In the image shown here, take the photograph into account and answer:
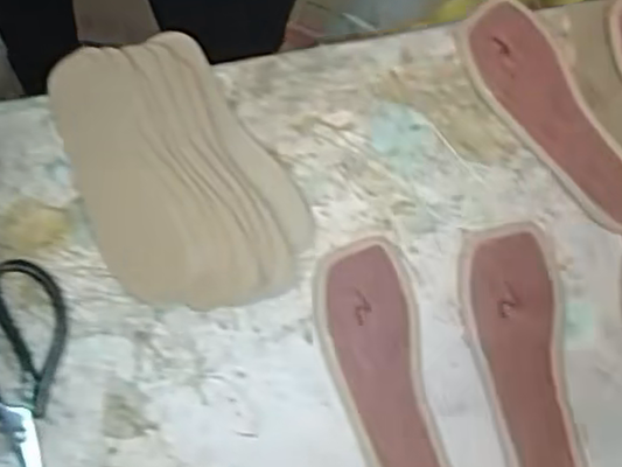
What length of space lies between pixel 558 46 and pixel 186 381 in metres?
0.39

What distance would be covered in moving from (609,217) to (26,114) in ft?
1.46

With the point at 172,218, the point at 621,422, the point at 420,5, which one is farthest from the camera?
the point at 420,5

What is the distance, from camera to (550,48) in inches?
25.12

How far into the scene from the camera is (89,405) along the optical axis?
550 mm

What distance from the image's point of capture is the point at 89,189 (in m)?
0.56

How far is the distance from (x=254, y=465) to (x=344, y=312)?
125mm

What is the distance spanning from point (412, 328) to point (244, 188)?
0.516 feet

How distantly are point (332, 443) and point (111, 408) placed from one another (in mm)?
158

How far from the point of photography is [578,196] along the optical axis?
62.4cm

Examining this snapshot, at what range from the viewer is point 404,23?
134.9 centimetres

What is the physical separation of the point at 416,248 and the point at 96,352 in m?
0.25

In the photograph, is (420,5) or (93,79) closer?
(93,79)

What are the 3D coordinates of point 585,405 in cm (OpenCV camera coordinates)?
(18.6, 11.8, 59.8)

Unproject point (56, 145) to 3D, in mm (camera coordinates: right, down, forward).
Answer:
(-194, -67, 573)

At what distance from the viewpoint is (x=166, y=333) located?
0.57 meters

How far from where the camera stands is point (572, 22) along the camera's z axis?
25.43 inches

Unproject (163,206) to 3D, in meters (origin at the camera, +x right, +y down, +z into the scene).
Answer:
(-0.104, -0.019, 0.544)

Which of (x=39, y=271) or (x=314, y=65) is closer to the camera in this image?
(x=39, y=271)

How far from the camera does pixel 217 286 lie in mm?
532

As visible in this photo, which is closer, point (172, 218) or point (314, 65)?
point (172, 218)

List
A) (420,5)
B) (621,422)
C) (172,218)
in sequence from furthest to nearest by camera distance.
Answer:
(420,5)
(621,422)
(172,218)

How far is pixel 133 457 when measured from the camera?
21.56 inches
